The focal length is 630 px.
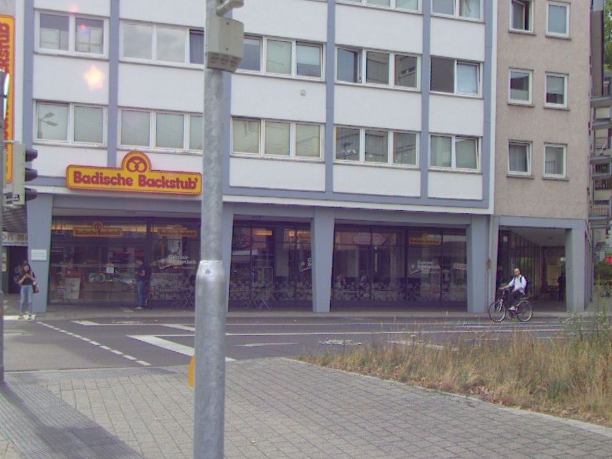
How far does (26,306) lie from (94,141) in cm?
559

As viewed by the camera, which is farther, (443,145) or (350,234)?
(350,234)

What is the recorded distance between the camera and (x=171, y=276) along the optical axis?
2364 centimetres

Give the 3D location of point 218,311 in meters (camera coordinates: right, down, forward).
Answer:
(-0.44, 0.39, 3.06)

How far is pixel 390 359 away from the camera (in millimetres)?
8698

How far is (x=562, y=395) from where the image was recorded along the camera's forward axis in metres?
6.53

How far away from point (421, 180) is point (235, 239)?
11.1 m

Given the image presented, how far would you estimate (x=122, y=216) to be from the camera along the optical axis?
28.1 metres

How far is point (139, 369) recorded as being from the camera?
325 inches

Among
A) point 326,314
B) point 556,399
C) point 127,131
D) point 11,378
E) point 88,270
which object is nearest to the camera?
point 556,399

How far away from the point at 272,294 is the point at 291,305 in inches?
181

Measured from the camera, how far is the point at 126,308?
19.0m

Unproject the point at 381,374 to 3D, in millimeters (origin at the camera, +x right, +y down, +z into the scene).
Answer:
(931, 1758, 7946)

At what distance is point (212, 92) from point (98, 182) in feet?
59.3

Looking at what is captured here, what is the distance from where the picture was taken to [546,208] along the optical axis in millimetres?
27184

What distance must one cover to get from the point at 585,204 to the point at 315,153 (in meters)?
16.8

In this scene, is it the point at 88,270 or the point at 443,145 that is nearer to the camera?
the point at 443,145

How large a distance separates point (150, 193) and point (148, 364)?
42.8 feet

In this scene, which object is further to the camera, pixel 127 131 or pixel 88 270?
pixel 88 270

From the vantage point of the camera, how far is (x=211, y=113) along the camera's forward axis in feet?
10.3

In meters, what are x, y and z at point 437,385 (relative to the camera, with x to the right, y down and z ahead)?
(1.47, 1.70, 7.19)

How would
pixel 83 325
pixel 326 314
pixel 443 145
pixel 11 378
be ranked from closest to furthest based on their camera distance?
pixel 11 378, pixel 83 325, pixel 326 314, pixel 443 145

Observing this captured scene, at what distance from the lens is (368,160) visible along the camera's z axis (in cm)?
2374
